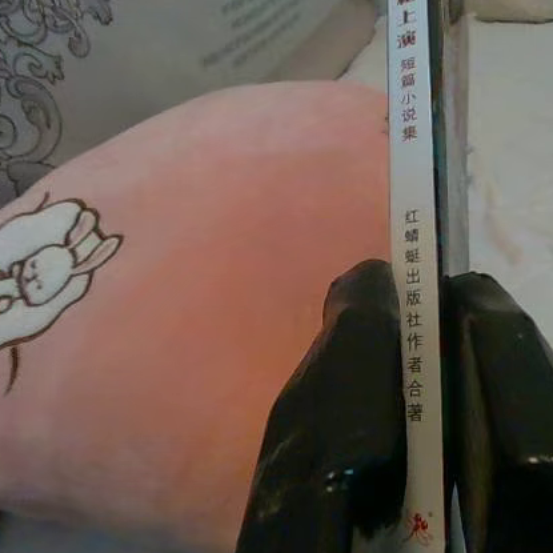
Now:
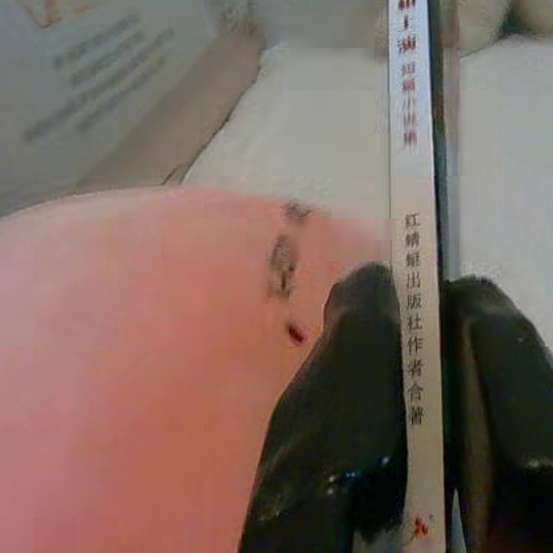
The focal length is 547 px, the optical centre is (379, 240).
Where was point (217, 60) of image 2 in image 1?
[340, 22]
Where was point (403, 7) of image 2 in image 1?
moved
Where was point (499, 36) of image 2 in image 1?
out of view
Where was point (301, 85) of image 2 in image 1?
hidden
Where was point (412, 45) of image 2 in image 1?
moved
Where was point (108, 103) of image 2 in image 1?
[256, 46]
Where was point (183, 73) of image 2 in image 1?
[311, 31]
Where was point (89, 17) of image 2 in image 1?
out of view
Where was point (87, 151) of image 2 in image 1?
[241, 80]
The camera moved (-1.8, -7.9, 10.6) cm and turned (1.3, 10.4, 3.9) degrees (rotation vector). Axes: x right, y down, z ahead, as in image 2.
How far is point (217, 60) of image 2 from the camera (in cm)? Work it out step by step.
Same point in image 1: (340, 22)
Lens distortion: small
With the camera's turn undone = (340, 22) rotated by (-1.3, -10.4, -3.9) degrees = (224, 36)
Parallax in y = 36 - 60 = -24 px
Pixels from centre = 36 - 240 = -204 px
Depth = (focal length × move down - pixels from centre × move ahead) / parallax = (547 × (-7.9) - (-204) × 10.6) / (-24) = (-4321.3 - (-2162.4)) / (-24) = -2158.9 / (-24) = 90.0 cm
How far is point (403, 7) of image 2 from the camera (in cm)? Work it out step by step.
Same point in image 1: it moved, so can't triangulate
Depth ≈ 10.7 cm
